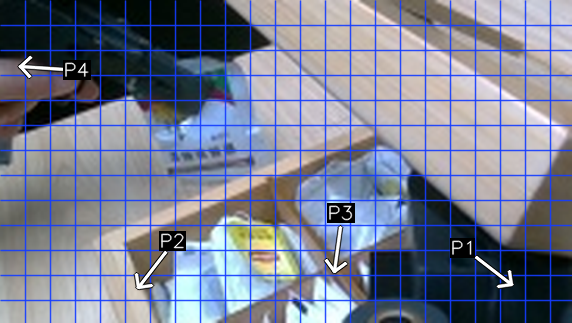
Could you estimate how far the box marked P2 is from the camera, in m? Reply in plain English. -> Close to 0.276m.
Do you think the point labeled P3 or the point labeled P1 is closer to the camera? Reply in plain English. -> I'd say the point labeled P1.
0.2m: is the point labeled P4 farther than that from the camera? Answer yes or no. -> Yes
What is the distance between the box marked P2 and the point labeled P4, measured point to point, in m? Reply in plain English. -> The distance is about 0.156m.
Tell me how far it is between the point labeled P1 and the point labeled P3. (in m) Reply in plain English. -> roughly 0.186m
